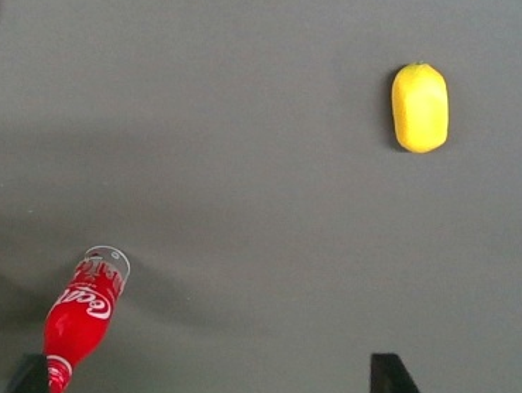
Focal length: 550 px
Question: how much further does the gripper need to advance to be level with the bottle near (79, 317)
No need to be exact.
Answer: 30 cm

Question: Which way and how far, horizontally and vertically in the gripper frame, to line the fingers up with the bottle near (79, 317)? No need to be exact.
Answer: left 13 cm, then down 10 cm

